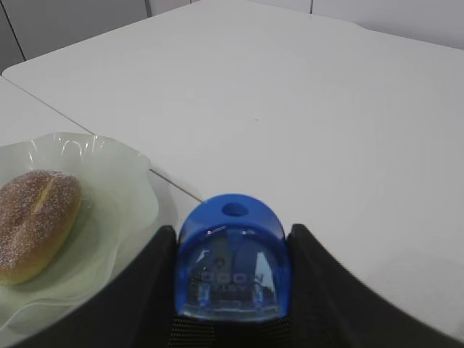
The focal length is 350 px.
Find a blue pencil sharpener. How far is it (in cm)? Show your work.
Location: (234, 271)
Edge pixels: (233, 194), (233, 321)
Size in the image = 321 - 194 = 127 px
Physical size: about 3.9 cm
Distance = focal length * physical size / size in the image = 350 * 3.9 / 127 = 10.7 cm
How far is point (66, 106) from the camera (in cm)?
54.5
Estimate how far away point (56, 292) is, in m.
0.30
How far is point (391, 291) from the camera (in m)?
0.29
